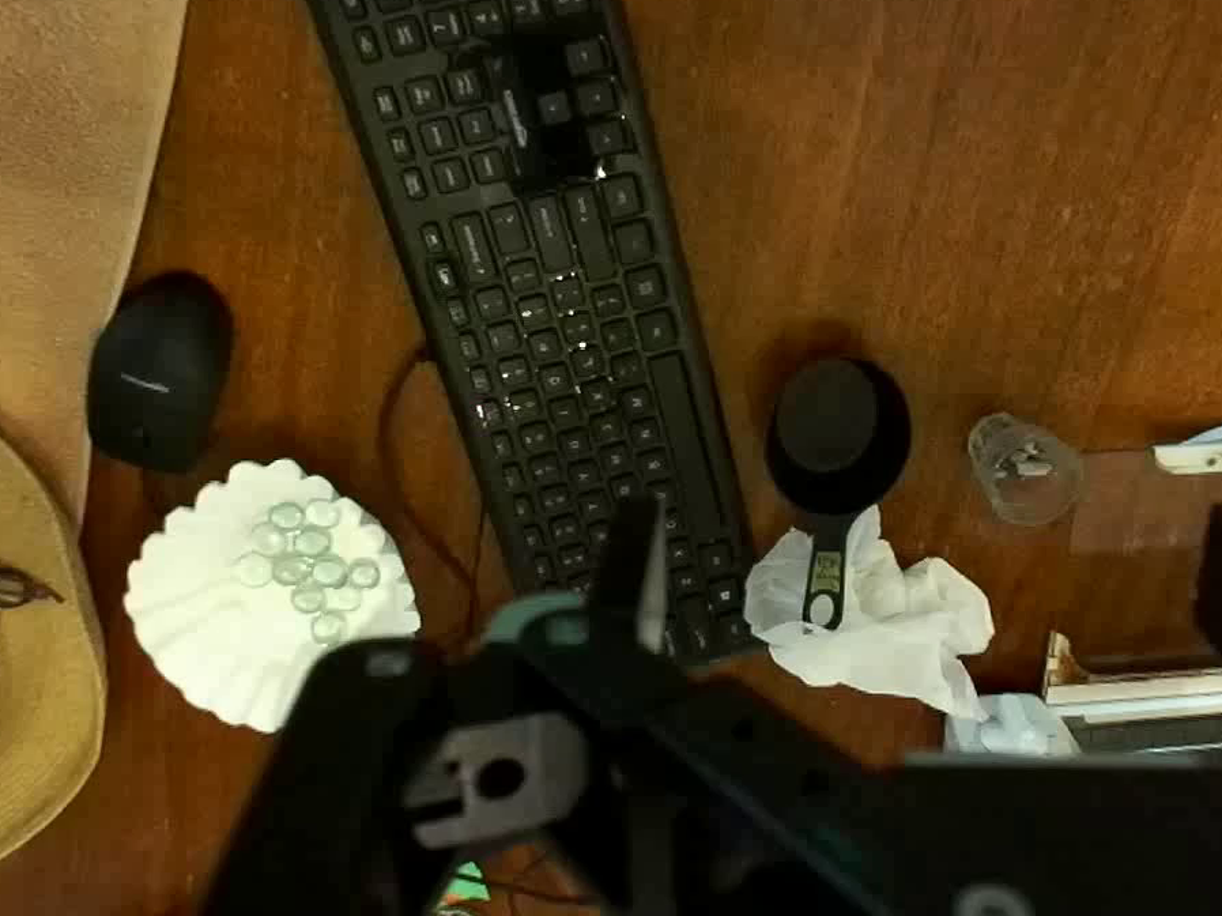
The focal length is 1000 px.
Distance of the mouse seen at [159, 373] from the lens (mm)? 496 millimetres
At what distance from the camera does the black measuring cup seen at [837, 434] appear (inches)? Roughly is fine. 22 inches
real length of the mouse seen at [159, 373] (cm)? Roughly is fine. 11 centimetres
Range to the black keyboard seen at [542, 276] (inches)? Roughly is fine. 20 inches
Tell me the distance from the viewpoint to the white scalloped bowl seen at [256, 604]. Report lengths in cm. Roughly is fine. 57 centimetres
